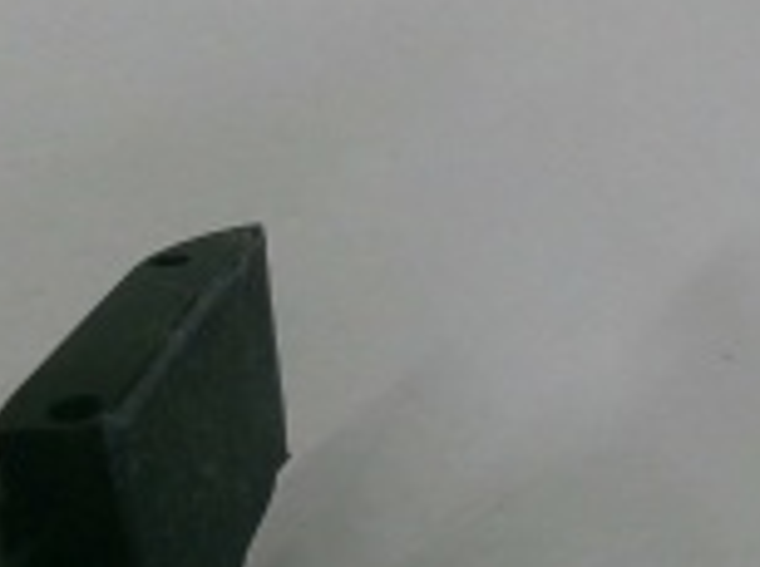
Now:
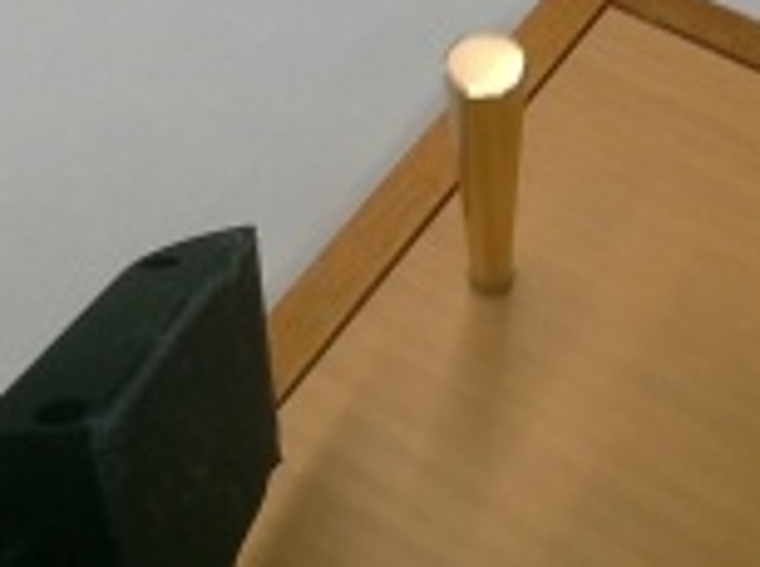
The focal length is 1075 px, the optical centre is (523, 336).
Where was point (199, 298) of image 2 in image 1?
on the gripper
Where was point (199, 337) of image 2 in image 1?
on the gripper
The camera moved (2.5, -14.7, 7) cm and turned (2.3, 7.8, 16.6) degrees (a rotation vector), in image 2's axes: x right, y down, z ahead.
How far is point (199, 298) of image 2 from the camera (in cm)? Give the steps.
Same point in image 1: it moves with the camera, so can't triangulate
Estimated depth ≈ 8.7 cm
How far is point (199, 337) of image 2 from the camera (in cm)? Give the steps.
Same point in image 1: it moves with the camera, so can't triangulate
Estimated depth ≈ 8.5 cm
